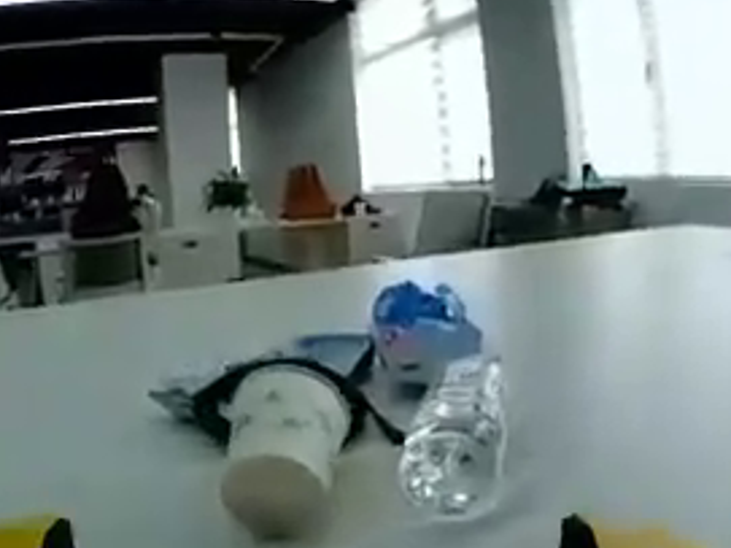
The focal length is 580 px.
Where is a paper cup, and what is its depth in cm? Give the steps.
Location: (289, 411)
Edge pixels: (230, 439), (329, 466)
Apparent size = sqrt((329 - 230)^2 + (466 - 439)^2) = 103 px
Actual size: about 5.4 cm
Distance = focal length * actual size / apparent size = 580 * 5.4 / 103 = 30.4 cm
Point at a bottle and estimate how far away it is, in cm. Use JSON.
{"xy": [457, 438], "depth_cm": 27.5}
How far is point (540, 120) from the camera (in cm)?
305.7
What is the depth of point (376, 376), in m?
0.531
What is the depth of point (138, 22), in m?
5.032
